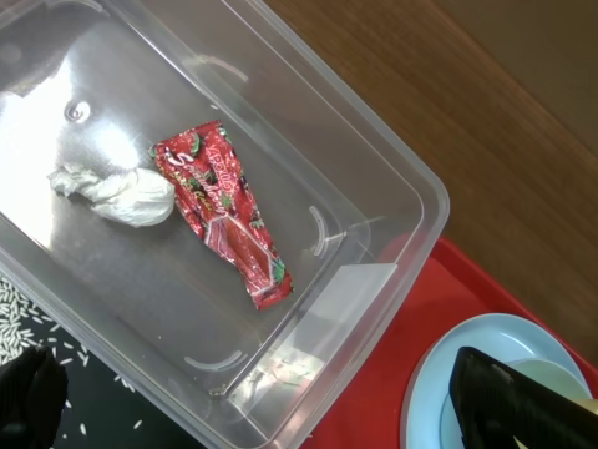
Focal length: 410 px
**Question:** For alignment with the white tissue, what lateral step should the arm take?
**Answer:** left 7.8 centimeters

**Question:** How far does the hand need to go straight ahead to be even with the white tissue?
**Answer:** 15.9 centimeters

